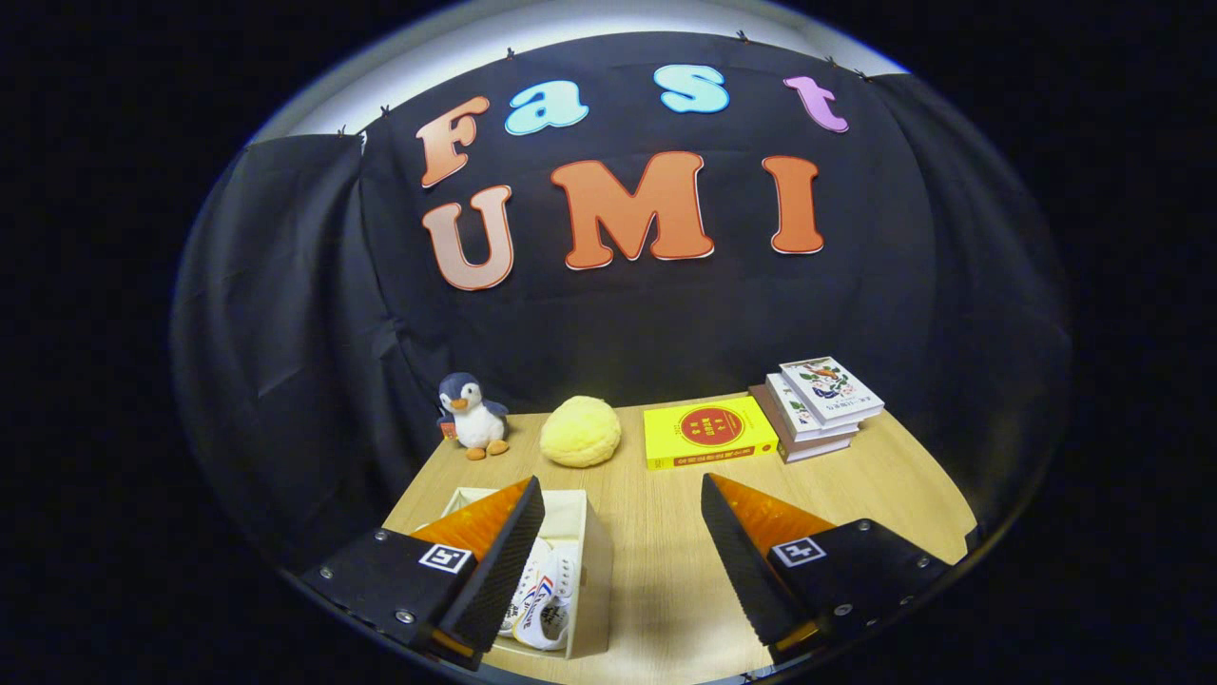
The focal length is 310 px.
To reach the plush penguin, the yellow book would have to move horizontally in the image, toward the left.
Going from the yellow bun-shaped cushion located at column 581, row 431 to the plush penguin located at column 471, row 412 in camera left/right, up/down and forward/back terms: 25.9 centimeters to the left, 1.7 centimeters up and 6.7 centimeters forward.
